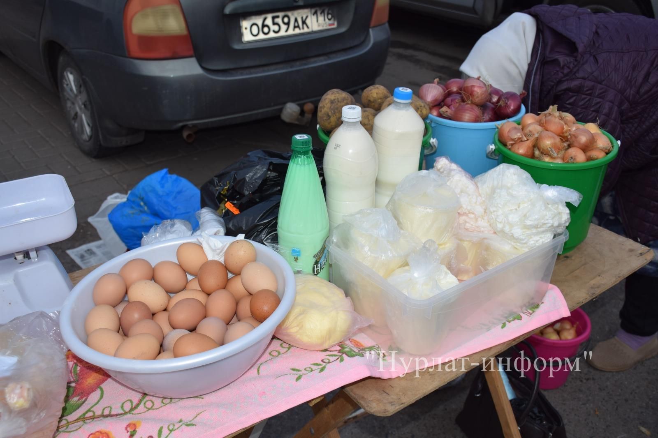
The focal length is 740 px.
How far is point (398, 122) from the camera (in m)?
1.389
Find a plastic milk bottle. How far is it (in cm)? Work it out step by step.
Position in the image: (350, 168)
Edge pixels: (341, 222), (355, 105)
Size in pixels = sqrt((355 - 341)**2 + (222 - 105)**2) = 118 px
True size ~ 21.2 cm
Depth = focal length * true size / size in pixels = 740 * 21.2 / 118 = 132.9 cm
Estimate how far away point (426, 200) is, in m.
1.321
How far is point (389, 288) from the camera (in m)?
1.209
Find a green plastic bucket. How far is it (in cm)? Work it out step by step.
Position in the image: (570, 179)
Edge pixels: (496, 130), (595, 204)
Size in pixels = sqrt((595 - 496)**2 + (204 - 130)**2) = 124 px
True size ~ 24.5 cm
Depth = focal length * true size / size in pixels = 740 * 24.5 / 124 = 146.2 cm
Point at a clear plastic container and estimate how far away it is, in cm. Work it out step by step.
Position in the image: (449, 304)
Edge pixels: (355, 308), (546, 289)
Size in pixels = sqrt((546 - 355)**2 + (308 - 289)**2) = 192 px
True size ~ 33.1 cm
Depth = focal length * true size / size in pixels = 740 * 33.1 / 192 = 127.6 cm
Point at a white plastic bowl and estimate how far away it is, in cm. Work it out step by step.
Position in the image: (186, 366)
Edge pixels: (64, 339), (277, 325)
Size in pixels = sqrt((277 - 64)**2 + (339 - 325)**2) = 213 px
True size ~ 32.4 cm
Depth = focal length * true size / size in pixels = 740 * 32.4 / 213 = 112.6 cm
